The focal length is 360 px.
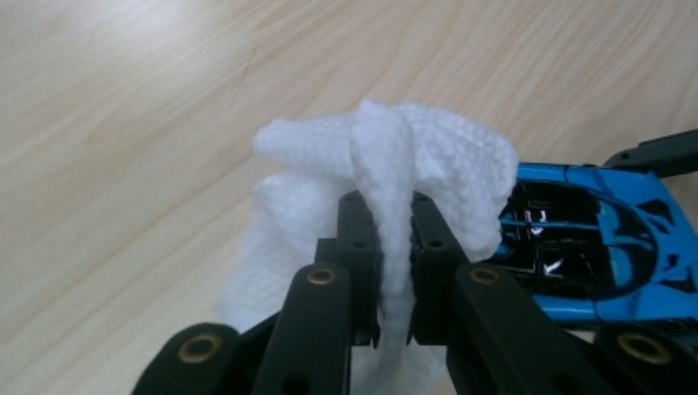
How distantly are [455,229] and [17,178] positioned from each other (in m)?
0.175

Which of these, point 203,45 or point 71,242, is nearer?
point 71,242

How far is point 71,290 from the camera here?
0.437 ft

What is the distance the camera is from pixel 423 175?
10.6cm

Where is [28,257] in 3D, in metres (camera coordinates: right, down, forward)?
(-0.123, 0.023, 0.136)

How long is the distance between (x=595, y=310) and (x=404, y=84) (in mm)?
130

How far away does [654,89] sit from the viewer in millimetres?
204

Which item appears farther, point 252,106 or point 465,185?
point 252,106

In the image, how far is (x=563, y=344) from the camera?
0.168 ft

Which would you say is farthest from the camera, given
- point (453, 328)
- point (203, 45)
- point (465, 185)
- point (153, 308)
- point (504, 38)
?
point (504, 38)

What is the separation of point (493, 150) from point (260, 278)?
9.3 centimetres

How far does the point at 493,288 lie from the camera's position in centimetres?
6.5

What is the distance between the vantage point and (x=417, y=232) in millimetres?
82

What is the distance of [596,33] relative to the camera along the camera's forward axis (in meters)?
0.217

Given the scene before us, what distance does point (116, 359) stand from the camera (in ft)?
0.414

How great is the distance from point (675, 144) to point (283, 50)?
7.15 inches

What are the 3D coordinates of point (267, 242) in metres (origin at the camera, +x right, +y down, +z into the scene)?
(-0.031, 0.017, 0.135)

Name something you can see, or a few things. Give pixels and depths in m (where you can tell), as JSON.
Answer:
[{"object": "car", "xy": [593, 247], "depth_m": 0.129}, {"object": "crumpled white wipe", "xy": [395, 162]}]
